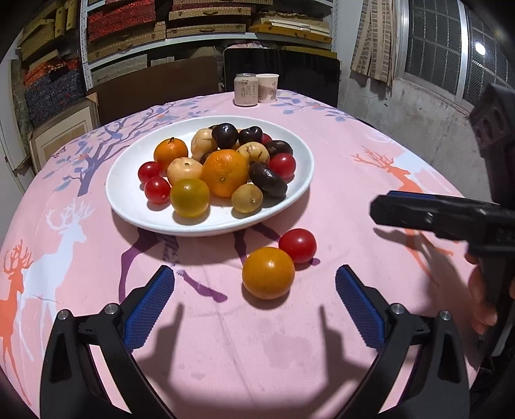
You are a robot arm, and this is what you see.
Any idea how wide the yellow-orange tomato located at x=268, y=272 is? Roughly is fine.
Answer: 4 cm
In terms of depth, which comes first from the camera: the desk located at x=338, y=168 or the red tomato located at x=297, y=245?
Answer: The red tomato
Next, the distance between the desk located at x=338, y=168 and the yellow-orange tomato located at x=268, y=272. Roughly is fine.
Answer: 21 cm
